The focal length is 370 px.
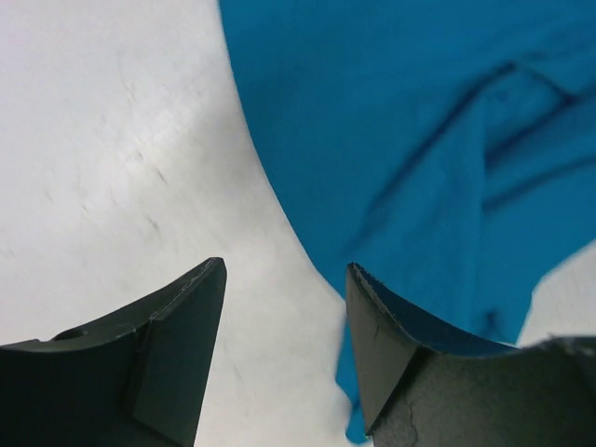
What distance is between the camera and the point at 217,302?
14.0 cm

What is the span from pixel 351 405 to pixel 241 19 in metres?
0.32

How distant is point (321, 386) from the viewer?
0.32 metres

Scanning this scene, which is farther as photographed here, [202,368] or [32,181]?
[32,181]

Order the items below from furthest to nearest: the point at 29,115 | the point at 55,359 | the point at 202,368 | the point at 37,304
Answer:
the point at 37,304
the point at 29,115
the point at 202,368
the point at 55,359

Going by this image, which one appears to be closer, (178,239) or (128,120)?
(128,120)

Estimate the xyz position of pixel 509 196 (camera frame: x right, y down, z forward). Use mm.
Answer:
(152, -22, 258)

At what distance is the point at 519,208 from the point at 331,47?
17.1cm

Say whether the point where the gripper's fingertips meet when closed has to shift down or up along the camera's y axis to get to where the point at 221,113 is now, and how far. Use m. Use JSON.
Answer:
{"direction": "up", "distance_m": 0.089}

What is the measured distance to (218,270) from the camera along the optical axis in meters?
0.14

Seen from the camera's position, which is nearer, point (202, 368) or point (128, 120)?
point (202, 368)

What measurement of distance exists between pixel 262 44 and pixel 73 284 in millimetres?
206

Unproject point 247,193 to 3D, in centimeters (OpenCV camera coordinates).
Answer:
(-3.3, -2.3, 24.9)

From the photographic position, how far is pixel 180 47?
0.21 m

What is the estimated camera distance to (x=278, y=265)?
0.888ft

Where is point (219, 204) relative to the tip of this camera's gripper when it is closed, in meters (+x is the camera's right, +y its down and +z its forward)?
(-0.047, -0.033, 0.099)

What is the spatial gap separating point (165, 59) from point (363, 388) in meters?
0.21

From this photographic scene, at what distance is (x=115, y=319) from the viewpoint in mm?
86

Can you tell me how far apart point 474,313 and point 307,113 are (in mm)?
210

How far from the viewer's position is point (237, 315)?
0.920 ft

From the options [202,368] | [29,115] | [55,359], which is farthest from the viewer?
[29,115]

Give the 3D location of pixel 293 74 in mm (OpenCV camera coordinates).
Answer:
(-1, -95, 226)

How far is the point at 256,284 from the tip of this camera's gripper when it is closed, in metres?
0.13

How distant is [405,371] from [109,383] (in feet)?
0.17

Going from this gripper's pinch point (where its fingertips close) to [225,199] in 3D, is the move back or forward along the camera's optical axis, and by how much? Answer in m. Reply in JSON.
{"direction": "forward", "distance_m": 0.099}

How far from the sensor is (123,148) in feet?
0.75

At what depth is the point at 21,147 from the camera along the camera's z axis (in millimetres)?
221
